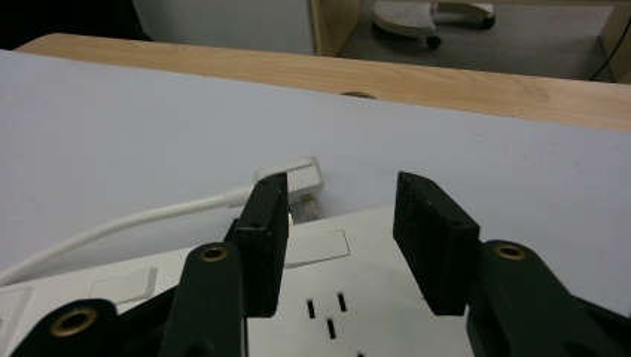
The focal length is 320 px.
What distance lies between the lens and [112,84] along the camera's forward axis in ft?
1.10

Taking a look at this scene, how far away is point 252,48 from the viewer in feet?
4.76

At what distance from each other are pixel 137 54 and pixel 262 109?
27.3cm

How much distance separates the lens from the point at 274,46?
1.43 m

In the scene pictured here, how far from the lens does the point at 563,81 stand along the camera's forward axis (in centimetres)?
28.9

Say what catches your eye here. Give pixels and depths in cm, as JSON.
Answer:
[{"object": "white plug", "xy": [298, 176], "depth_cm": 16.9}]

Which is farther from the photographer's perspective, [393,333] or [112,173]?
[112,173]

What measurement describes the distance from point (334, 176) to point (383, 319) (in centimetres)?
10.4

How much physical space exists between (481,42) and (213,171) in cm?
175.7

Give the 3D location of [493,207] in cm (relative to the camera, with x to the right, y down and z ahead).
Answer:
(10.0, 1.6, 18.1)

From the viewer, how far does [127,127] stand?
0.907ft

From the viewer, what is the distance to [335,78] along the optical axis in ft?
1.10

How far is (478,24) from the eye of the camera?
1.72 meters

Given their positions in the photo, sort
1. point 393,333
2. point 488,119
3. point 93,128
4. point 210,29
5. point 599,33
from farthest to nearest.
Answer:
point 599,33 → point 210,29 → point 93,128 → point 488,119 → point 393,333

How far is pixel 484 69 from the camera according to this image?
1.42 m

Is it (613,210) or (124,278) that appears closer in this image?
(124,278)

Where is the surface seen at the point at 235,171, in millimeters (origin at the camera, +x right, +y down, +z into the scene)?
(-54, -4, 223)

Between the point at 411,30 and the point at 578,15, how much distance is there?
2.989ft
